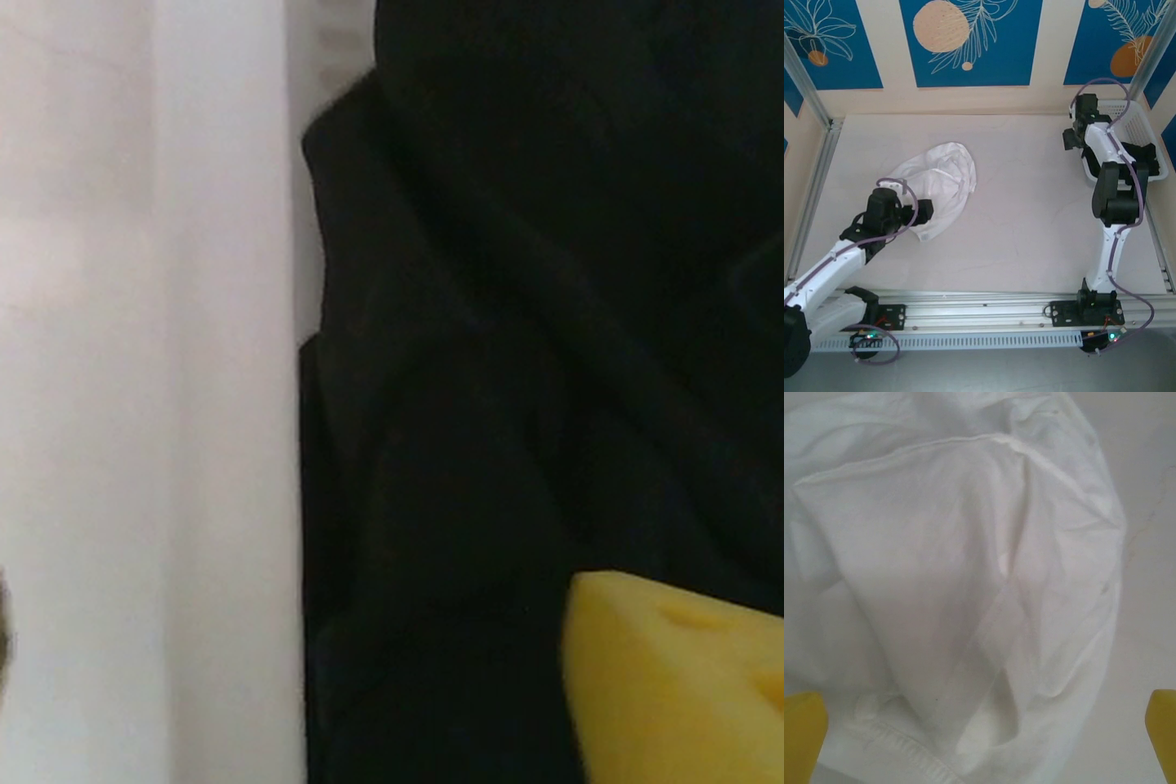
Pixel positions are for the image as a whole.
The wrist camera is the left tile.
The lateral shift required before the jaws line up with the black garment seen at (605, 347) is 4.4 cm to the right.
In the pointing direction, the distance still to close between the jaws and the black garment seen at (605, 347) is 3.3 cm.
